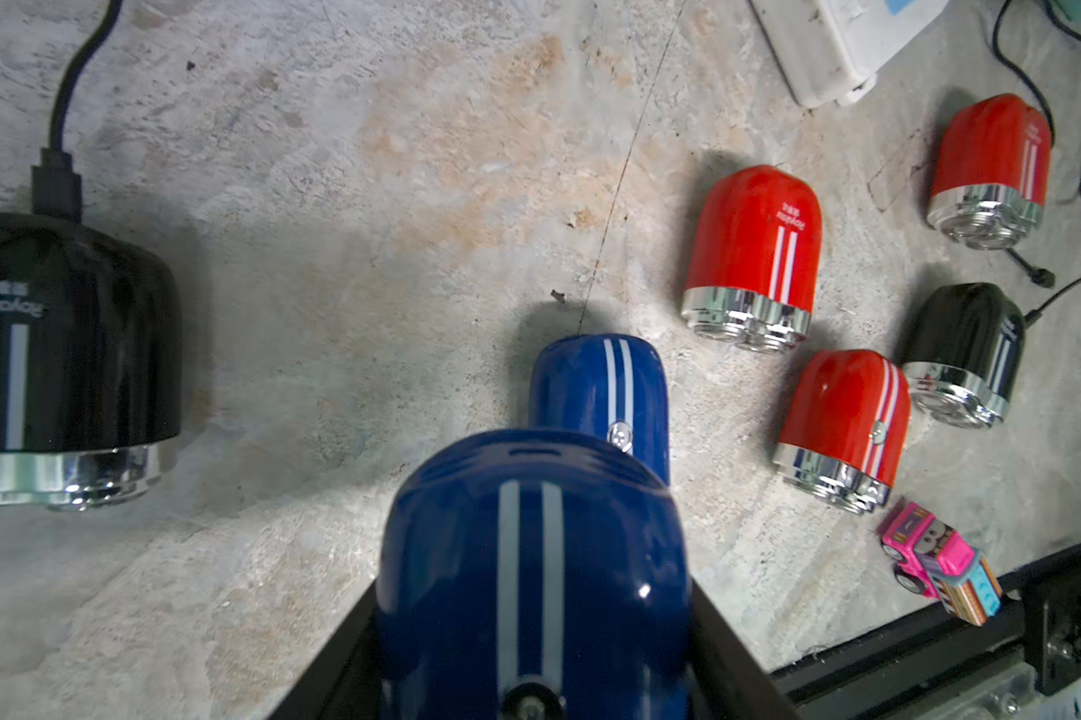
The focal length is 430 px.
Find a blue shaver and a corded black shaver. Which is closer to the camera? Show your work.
Blue shaver: at (534, 524), depth ≈ 6.8 cm
Corded black shaver: at (50, 328), depth ≈ 10.2 cm
Depths: 6.8 < 10.2
Closer to the camera: blue shaver
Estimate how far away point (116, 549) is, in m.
0.134
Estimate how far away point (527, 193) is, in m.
0.171
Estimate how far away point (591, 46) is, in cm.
17.8
